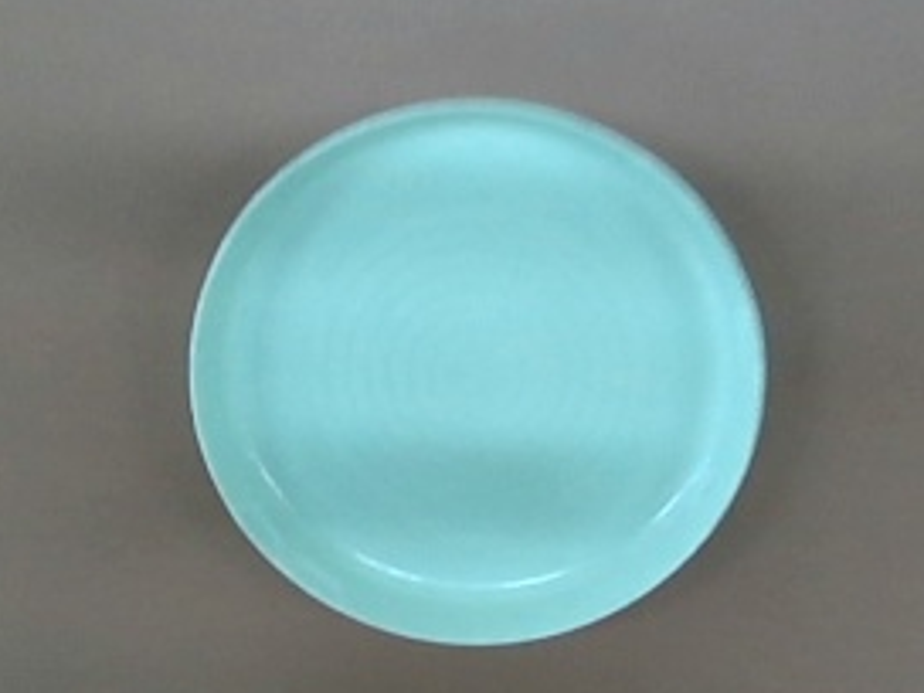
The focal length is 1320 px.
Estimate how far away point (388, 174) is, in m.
0.417
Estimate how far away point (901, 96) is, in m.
0.409
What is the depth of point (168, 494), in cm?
46.1
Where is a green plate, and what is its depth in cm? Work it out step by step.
Location: (477, 361)
Edges: (191, 371), (762, 371)
Span in the image = 762 − 191 = 571 px
True span ≈ 18.4 cm
Distance = focal length × true span ÷ span in the image = 1320 × 18.4 ÷ 571 = 42.5 cm
